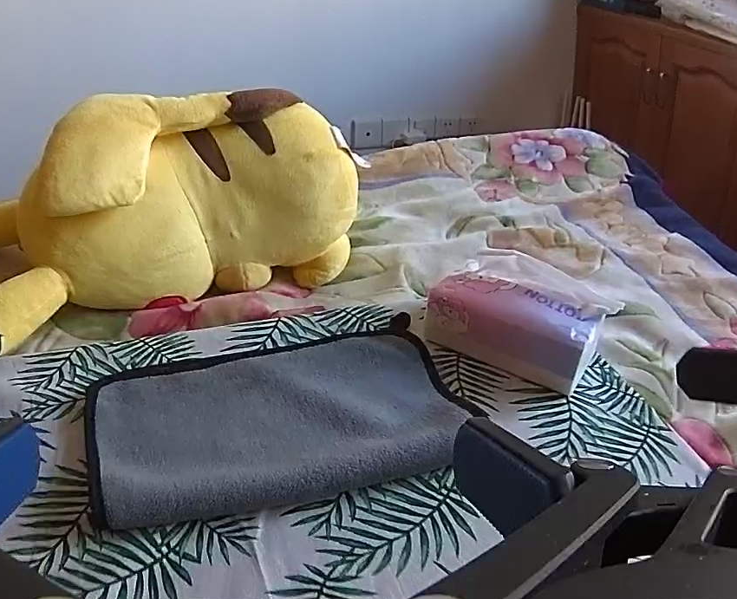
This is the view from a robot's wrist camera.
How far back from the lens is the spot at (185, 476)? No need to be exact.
about 41 cm

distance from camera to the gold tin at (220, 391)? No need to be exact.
no gold tin in view

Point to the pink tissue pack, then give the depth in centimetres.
(514, 329), 54 cm

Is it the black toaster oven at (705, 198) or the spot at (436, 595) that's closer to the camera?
not in frame

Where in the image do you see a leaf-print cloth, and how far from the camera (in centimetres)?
(176, 550), 38 cm

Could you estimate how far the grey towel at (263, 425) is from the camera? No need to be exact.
about 47 cm

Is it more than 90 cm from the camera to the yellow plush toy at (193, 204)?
no

